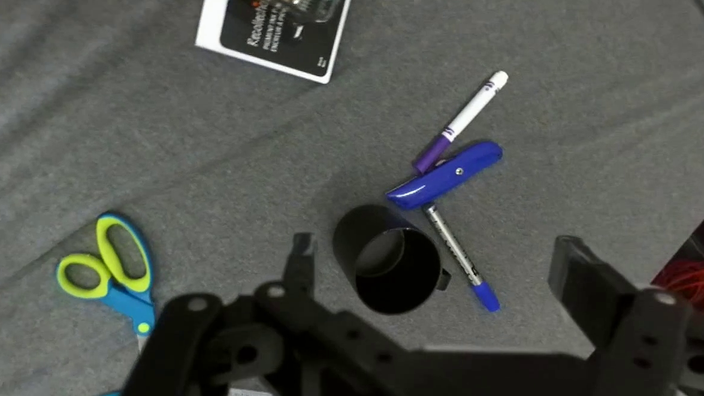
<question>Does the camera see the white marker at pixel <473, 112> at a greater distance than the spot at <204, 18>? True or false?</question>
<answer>True.</answer>
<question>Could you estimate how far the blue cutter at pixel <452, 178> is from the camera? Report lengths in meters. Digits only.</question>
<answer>0.479</answer>
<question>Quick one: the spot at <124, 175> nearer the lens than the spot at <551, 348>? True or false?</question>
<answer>True.</answer>
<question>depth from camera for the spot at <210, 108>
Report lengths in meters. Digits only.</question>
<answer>0.416</answer>
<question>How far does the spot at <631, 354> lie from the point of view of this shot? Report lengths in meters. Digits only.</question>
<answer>0.085</answer>
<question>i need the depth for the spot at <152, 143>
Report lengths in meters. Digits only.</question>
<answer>0.409</answer>
